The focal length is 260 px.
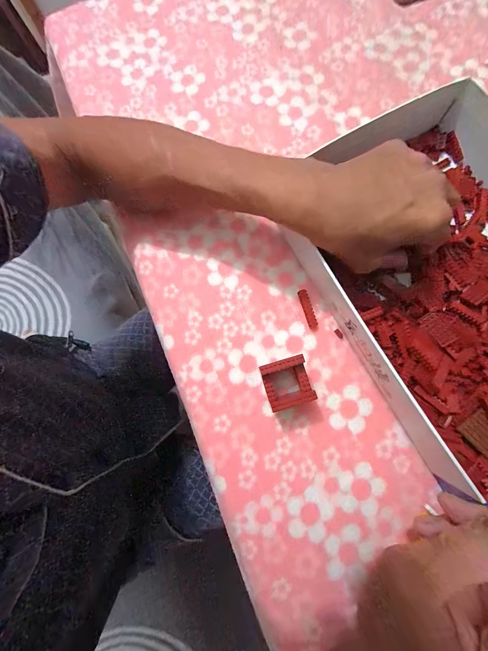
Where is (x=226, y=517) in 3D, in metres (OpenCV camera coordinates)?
(-0.016, 0.175, 0.240)

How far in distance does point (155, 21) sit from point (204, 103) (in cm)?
15.3

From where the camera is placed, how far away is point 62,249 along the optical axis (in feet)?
1.821

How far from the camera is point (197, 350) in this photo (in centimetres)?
27.0

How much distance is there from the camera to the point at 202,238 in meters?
0.291

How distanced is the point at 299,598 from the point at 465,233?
15.10 inches

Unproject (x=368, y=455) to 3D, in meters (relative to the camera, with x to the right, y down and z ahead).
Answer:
(0.118, 0.123, 0.249)

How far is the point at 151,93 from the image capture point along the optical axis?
1.110 ft

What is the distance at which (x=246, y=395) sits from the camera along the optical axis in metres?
0.260

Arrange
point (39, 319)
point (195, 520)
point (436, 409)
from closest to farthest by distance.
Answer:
point (436, 409) < point (195, 520) < point (39, 319)

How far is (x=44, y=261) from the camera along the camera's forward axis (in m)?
0.554

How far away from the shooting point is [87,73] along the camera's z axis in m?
0.345

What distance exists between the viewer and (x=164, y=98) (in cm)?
33.8

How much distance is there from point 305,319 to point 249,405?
10.4cm

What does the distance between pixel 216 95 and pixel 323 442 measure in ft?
1.404

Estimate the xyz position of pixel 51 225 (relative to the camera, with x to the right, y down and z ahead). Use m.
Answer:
(-0.381, -0.198, 0.519)

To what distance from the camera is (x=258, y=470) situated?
248 millimetres

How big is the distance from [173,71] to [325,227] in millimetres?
325

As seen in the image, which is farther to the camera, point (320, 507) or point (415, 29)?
point (415, 29)

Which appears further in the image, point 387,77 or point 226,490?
point 387,77

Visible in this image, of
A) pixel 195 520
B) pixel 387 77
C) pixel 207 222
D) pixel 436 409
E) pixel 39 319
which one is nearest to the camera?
pixel 436 409

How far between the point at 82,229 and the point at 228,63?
404mm

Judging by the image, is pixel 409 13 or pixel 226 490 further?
pixel 409 13
